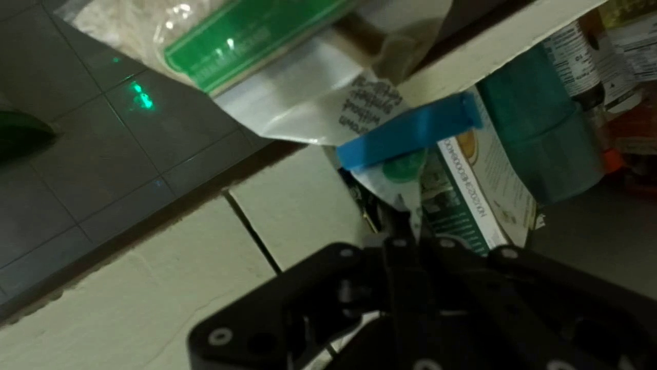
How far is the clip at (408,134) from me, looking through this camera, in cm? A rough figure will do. 13 cm
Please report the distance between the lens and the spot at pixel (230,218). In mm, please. 165 mm
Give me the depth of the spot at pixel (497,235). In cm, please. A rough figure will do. 22 cm
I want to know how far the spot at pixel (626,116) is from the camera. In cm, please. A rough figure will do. 42 cm
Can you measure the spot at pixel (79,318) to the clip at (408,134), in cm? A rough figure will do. 15 cm
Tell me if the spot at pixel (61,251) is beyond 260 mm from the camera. yep
